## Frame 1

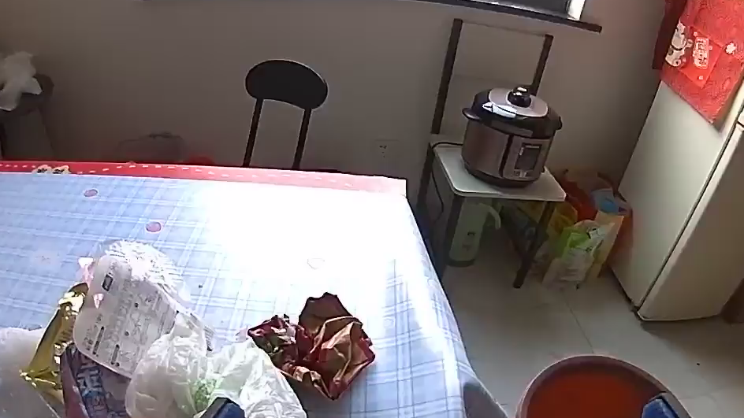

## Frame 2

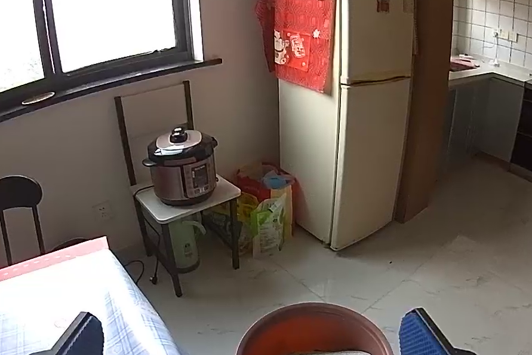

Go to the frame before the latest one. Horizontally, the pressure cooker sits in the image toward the right.
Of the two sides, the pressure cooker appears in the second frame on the left.
